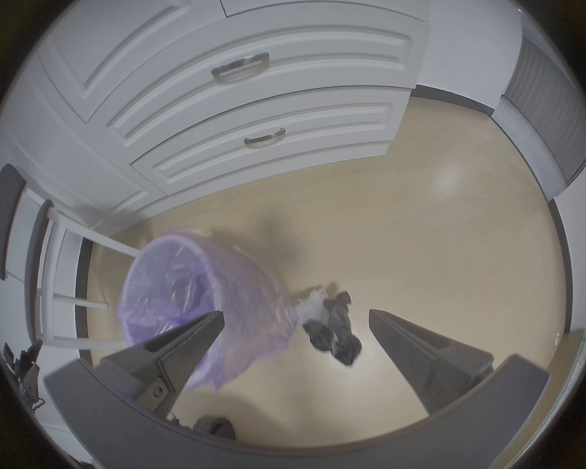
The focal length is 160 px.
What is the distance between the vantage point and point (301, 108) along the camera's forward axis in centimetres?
30.8

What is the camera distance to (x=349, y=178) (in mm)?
480

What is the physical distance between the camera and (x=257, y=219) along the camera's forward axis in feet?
1.564

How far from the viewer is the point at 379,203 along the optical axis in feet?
1.433

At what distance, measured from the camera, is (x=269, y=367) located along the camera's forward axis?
0.327 metres

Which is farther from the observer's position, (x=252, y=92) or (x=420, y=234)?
(x=420, y=234)

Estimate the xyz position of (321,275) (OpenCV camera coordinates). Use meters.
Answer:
(0.071, 0.103, 0.393)

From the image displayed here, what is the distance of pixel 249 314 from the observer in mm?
198

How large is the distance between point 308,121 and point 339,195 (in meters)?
0.229

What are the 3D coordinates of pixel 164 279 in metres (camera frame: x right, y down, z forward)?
(-0.232, 0.080, 0.229)

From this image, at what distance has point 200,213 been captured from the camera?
1.704ft

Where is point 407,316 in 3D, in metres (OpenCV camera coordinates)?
(0.292, 0.207, 0.322)

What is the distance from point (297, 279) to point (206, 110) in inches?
17.88

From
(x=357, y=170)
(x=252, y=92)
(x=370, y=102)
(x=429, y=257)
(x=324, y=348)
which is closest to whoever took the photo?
(x=324, y=348)

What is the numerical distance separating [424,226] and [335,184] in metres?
0.306

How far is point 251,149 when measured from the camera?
1.303 ft

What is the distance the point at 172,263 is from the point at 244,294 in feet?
0.444

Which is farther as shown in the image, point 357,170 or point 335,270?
point 357,170

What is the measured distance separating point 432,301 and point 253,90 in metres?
0.660

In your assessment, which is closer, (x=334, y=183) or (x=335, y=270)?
(x=335, y=270)

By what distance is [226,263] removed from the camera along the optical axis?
21.6 centimetres

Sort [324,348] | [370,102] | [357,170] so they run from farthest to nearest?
1. [357,170]
2. [370,102]
3. [324,348]

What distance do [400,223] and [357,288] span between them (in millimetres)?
228
